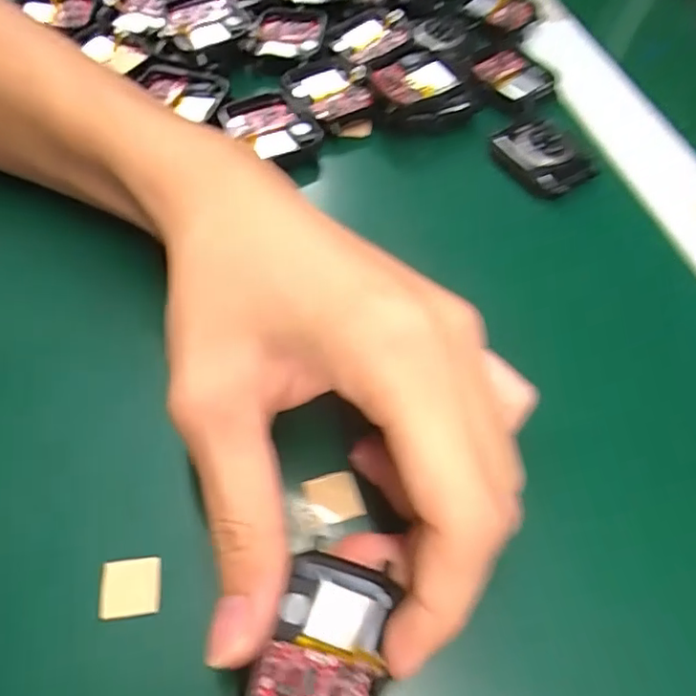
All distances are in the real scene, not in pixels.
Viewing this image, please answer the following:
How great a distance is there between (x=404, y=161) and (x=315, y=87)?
0.185 ft

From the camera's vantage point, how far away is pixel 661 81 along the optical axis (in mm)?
931

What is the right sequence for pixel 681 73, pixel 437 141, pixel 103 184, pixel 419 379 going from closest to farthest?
pixel 419 379 → pixel 103 184 → pixel 437 141 → pixel 681 73

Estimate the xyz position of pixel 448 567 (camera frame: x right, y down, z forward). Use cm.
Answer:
(2.3, 5.1, 13.6)

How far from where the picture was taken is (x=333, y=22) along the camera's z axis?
31.4cm

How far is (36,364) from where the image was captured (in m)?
0.211

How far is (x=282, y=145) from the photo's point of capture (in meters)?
0.263

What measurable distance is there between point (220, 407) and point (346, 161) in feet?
0.560

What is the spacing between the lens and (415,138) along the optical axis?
0.284 metres

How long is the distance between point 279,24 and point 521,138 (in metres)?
0.146

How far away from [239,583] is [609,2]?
0.968 m

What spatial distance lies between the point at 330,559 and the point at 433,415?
0.172 ft

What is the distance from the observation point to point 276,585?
144mm

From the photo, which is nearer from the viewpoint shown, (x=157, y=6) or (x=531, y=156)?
(x=531, y=156)

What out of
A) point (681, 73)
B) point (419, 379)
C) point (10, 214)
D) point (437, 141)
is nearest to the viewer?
point (419, 379)

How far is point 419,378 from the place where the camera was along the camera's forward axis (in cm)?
13.5

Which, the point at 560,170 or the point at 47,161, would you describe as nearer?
the point at 47,161

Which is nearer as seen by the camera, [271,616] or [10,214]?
[271,616]

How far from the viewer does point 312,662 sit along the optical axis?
151 mm

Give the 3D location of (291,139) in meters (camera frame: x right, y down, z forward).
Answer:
(-0.026, -0.094, 0.264)

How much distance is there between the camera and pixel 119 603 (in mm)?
170

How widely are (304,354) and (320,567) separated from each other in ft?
0.189

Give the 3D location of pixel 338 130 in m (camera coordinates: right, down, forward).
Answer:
(-0.004, -0.103, 0.276)
